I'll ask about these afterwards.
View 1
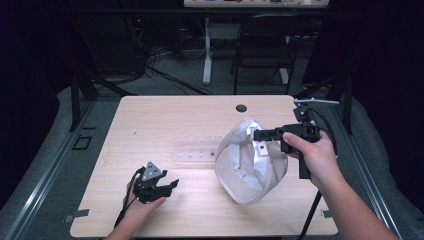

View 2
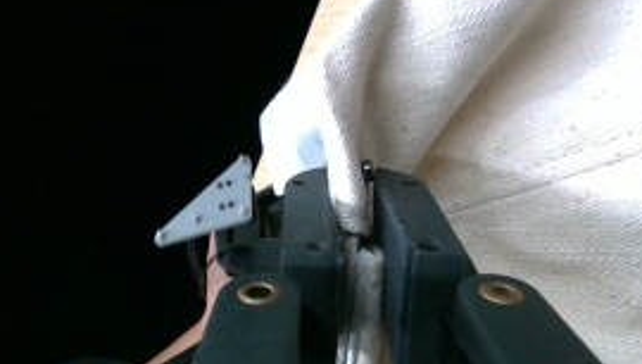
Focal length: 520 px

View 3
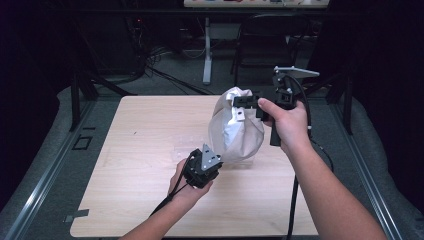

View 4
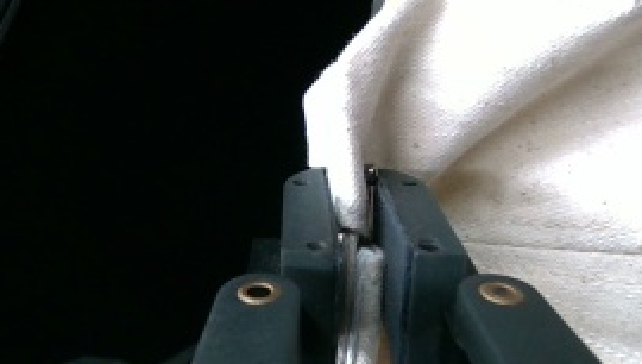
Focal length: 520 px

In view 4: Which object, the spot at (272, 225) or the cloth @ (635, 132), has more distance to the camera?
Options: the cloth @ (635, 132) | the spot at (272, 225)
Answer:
the spot at (272, 225)
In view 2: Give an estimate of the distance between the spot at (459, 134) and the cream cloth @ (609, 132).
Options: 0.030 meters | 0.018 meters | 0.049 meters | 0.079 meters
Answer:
0.049 meters
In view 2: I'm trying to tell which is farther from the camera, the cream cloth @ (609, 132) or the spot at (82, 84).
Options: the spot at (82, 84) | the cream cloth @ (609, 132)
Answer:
the spot at (82, 84)
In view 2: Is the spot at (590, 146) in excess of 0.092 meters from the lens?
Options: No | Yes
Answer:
Yes
